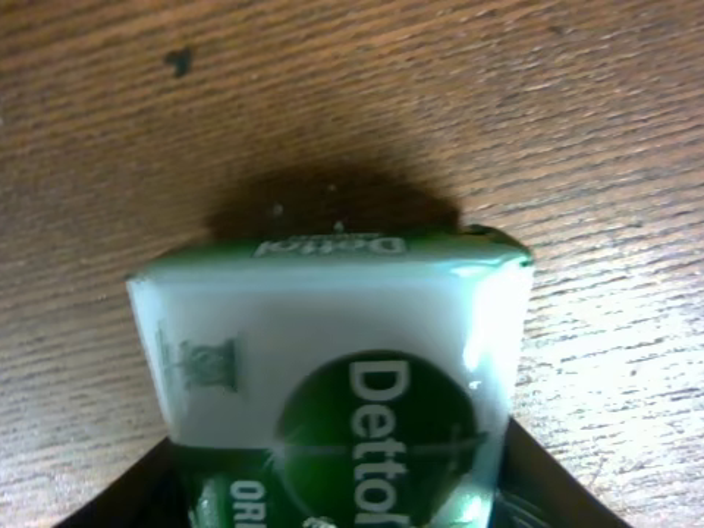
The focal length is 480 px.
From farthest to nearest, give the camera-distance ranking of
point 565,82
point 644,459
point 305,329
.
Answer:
point 644,459 → point 565,82 → point 305,329

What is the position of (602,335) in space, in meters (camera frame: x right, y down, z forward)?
(0.048, 0.014, 0.094)

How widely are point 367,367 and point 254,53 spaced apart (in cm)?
5.5

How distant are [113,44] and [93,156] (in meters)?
0.019

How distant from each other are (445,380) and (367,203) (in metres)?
0.036

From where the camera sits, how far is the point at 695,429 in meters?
0.101

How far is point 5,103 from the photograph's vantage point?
0.260 ft

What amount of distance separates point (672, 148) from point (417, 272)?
0.190 ft

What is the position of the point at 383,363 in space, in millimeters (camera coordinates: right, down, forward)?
(4, 13, 63)

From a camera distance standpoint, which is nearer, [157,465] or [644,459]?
[157,465]

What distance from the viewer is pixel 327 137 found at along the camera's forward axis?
83 mm

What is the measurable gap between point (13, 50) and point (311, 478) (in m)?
0.085

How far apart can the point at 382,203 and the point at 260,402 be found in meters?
0.041

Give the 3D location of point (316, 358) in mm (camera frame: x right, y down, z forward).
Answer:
(-5, 12, 63)

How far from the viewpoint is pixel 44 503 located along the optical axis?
102 mm

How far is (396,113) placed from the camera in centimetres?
8.2

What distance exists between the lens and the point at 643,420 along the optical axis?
0.100 m

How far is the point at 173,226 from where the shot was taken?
8.6 centimetres

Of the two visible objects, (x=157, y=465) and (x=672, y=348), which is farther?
(x=672, y=348)

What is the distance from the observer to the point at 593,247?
0.090m

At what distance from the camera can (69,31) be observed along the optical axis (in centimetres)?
7.7

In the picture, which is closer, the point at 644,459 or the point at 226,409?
the point at 226,409

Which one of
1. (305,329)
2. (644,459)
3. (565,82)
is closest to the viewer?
(305,329)
